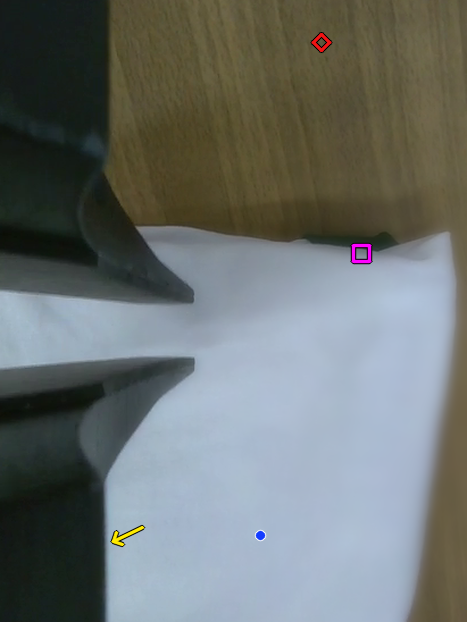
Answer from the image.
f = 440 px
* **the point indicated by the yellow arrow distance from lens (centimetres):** 18.5
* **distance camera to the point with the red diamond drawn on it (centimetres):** 18.5
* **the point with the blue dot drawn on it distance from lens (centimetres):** 19.5
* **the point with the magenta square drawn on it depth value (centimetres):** 17.1
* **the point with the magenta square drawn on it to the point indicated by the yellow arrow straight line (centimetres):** 15.8
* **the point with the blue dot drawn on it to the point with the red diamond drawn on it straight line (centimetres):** 21.2
